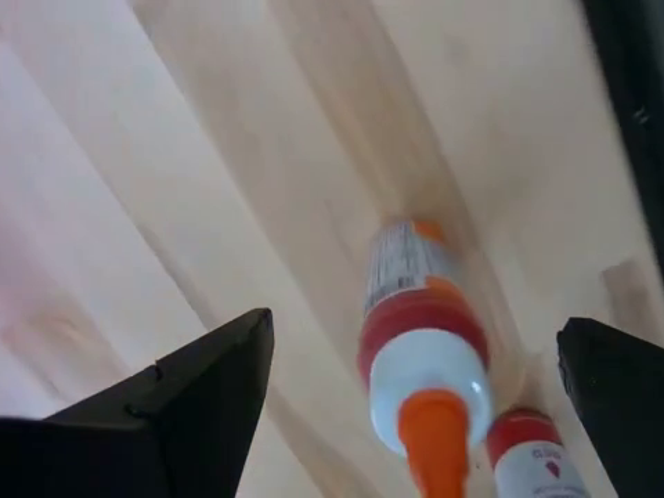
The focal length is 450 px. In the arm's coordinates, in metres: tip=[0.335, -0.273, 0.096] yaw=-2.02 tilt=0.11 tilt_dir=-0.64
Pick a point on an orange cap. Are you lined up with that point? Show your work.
Orange cap: at (435, 426)
Going straight down, the gripper lands at: (421, 331)
Error right in the picture ≈ 0.001 m
Error up in the picture ≈ -0.011 m
Picture right, in the arm's axes = (cos(yaw), sin(yaw)) = (cos(-2.02), sin(-2.02)) = (-0.434, -0.901)
Picture up, in the arm's axes = (-sin(yaw), cos(yaw)) = (0.901, -0.434)
Move = error right × picture right + error up × picture up = 0.001 × (-0.434, -0.901) + (-0.011) × (0.901, -0.434) = (-0.010, 0.004) m
Goal = tip + move = (0.335, -0.273) + (-0.010, 0.004) = (0.325, -0.269) m
Distance to move = √((-0.010)² + 0.004²) = 0.011 m
Lined up (within 0.02 m)? 0.011 < 0.02, so yes
